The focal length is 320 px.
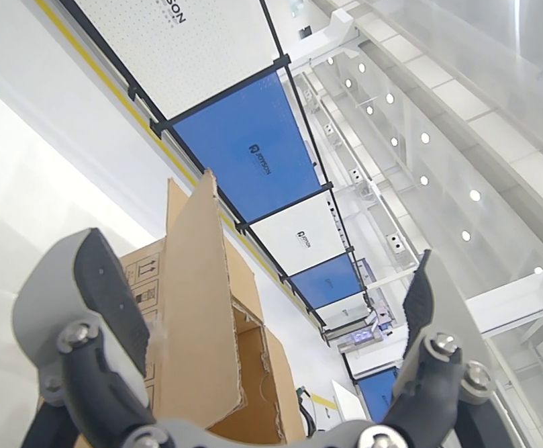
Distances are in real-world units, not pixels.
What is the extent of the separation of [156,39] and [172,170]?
910 millimetres

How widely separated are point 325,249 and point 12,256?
402.7 cm

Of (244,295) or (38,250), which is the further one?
(244,295)

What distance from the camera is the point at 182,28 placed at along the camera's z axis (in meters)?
2.10

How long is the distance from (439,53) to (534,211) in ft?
16.16

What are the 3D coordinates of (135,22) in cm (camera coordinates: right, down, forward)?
(-85.9, -127.0, 200.2)

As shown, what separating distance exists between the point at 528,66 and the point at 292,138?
7.25m

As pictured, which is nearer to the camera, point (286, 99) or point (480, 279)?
point (286, 99)

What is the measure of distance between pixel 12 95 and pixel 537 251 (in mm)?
9362

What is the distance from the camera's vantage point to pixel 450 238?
8.91m

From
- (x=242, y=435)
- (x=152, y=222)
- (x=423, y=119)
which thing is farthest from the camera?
(x=423, y=119)

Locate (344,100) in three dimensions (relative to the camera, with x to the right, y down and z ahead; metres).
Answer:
(2.423, -4.096, 10.780)

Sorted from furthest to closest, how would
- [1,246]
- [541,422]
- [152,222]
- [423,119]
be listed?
1. [423,119]
2. [541,422]
3. [152,222]
4. [1,246]

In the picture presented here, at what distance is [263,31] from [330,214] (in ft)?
6.90

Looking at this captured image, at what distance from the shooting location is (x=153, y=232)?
1.90m

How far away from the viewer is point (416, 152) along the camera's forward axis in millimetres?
9896

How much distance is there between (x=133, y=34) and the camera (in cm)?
204.9

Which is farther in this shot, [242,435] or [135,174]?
[135,174]

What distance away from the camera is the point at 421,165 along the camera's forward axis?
32.302 ft

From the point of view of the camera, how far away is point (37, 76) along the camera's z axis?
146.0 cm

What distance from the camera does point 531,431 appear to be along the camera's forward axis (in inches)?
269.59

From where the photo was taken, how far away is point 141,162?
2111 mm

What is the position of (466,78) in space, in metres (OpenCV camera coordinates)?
(5.096, -3.819, 8.387)
